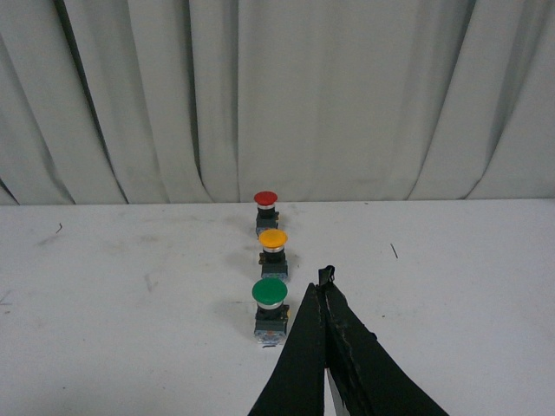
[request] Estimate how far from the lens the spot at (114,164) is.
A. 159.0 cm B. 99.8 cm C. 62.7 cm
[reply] C.
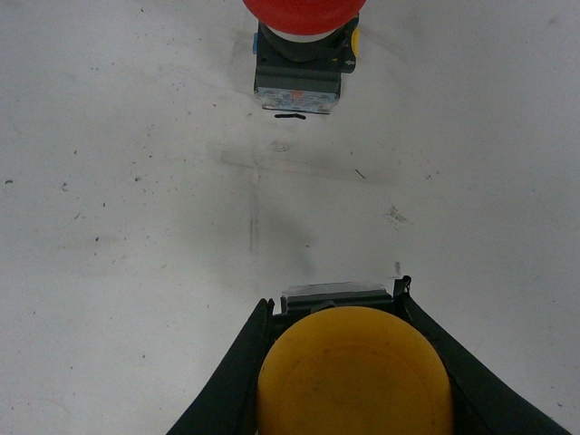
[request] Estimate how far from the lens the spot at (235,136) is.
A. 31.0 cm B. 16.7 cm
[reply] B.
